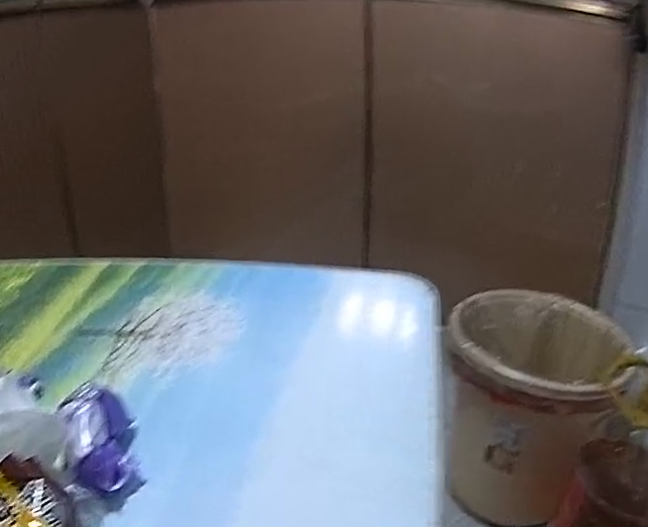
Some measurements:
| depth order point 44,247 vs point 84,376 - farther | point 44,247 |
| the beige bin at 525,420 distance from lens | 28.7 inches |
| estimated depth of the oil bottle at 619,508 | 23.1 inches |
| lens-to-point 572,153 distance | 39.3 inches |
| camera-to-point 43,81 distance | 36.3 inches |
